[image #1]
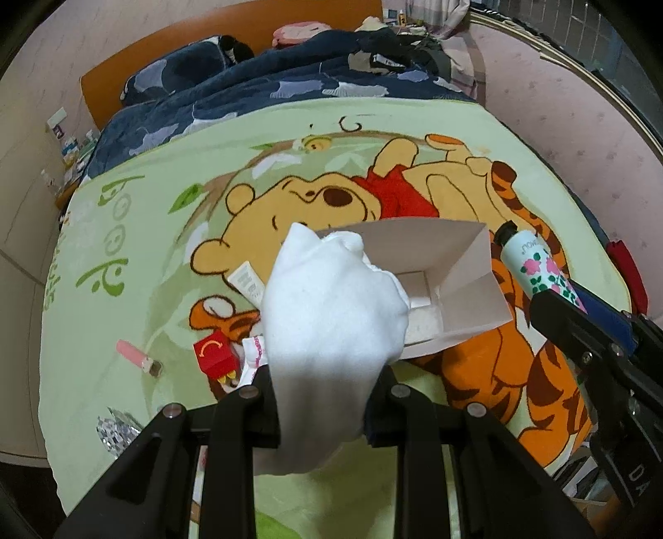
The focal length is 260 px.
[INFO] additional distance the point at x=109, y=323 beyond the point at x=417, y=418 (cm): 29.6
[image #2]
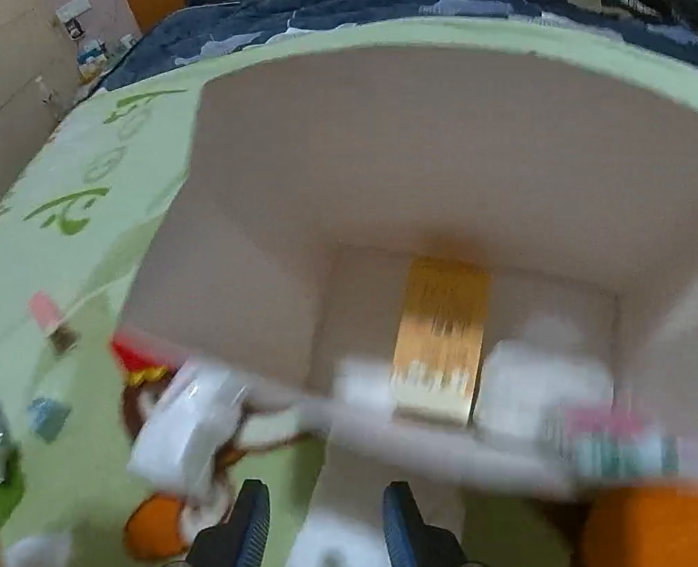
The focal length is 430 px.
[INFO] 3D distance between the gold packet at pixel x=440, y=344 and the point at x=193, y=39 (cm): 117.7
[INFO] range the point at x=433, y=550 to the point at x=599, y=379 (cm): 19.8
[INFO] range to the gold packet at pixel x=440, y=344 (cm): 22.1
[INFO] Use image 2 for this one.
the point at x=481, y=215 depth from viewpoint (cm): 23.3
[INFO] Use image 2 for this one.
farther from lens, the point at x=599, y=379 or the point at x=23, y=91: point at x=23, y=91
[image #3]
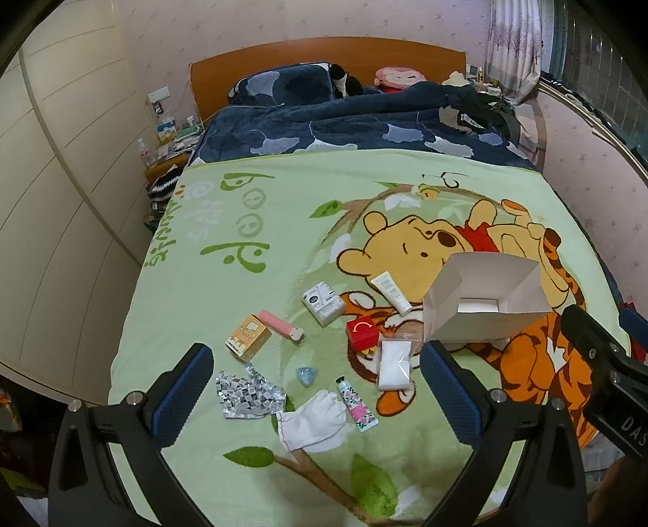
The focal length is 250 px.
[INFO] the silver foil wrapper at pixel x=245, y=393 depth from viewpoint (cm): 38.2
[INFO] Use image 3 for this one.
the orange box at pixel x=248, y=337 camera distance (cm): 44.1
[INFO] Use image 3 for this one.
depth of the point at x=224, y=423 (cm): 38.9
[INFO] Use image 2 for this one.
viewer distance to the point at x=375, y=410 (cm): 23.8
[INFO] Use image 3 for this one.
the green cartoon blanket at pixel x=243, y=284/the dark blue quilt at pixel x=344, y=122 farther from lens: dark blue quilt
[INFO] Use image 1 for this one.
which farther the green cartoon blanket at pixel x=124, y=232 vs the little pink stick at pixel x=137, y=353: green cartoon blanket
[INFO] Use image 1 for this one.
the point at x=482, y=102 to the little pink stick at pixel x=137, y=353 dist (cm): 180.9
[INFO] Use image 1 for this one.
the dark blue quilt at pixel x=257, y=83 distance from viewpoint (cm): 78.2
